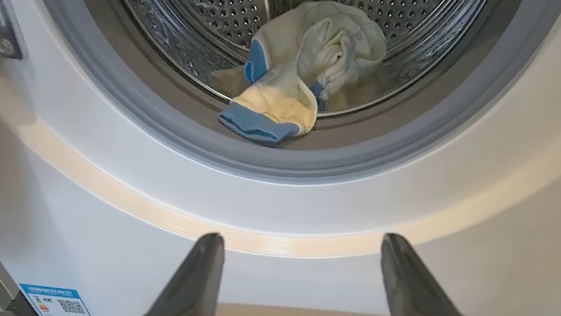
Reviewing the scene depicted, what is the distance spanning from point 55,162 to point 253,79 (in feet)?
0.634

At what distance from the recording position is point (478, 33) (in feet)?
0.905

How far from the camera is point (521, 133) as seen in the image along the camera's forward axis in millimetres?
290

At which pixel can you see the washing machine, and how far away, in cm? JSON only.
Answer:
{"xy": [307, 221], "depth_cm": 37.1}

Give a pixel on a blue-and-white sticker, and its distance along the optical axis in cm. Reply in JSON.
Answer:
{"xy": [62, 310], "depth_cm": 48.6}

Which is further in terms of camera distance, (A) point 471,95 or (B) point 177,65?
(B) point 177,65

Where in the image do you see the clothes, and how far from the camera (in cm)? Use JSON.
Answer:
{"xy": [298, 76], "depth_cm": 40.3}

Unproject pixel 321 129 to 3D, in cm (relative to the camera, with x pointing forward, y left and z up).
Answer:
(35.6, -3.6, 2.4)

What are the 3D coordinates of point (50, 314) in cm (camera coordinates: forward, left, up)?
(49.8, 28.5, -19.4)

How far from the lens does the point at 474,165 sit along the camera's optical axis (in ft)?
1.023

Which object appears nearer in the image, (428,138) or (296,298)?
(428,138)

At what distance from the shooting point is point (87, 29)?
28.3 centimetres

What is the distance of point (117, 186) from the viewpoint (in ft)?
1.185

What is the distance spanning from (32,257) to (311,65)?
0.348 meters

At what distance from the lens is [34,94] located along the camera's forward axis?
31.9cm

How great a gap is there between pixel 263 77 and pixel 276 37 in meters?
0.043

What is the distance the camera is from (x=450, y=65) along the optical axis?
29.5 cm

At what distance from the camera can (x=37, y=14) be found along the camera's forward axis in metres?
0.280

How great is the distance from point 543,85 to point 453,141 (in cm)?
7.0
